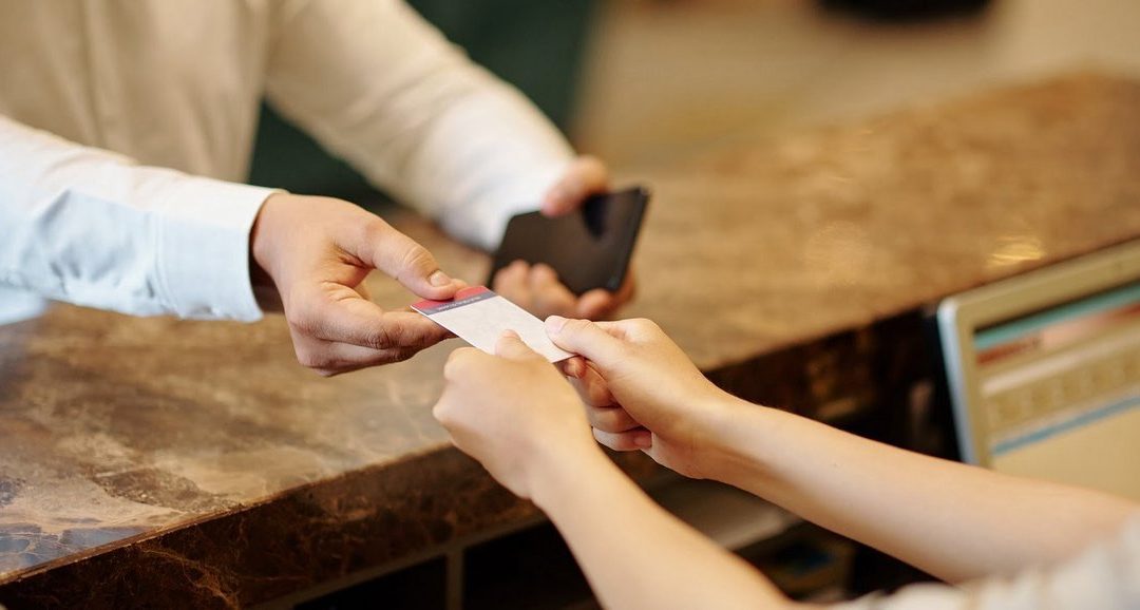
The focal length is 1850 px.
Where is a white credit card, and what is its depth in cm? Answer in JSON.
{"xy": [489, 321], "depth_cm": 106.2}
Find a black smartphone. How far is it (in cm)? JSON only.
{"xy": [580, 241], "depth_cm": 134.5}
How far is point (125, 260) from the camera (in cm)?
115.7
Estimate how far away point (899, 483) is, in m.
0.985
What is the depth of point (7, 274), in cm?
118.2
